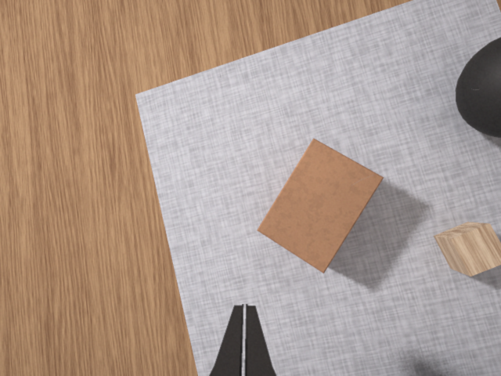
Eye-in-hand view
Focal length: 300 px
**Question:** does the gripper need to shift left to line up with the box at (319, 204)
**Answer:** No

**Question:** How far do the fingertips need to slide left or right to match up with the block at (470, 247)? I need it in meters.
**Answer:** About 0.126 meters to the right.

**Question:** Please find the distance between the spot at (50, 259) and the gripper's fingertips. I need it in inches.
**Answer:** It measures 7.4 inches.

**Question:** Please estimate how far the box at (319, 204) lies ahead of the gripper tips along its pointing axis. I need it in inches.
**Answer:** Around 2.2 inches to go.

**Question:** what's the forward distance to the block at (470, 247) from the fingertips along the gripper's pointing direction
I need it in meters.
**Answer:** Looks like 0.044 meters.

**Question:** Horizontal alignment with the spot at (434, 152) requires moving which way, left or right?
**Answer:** Right.

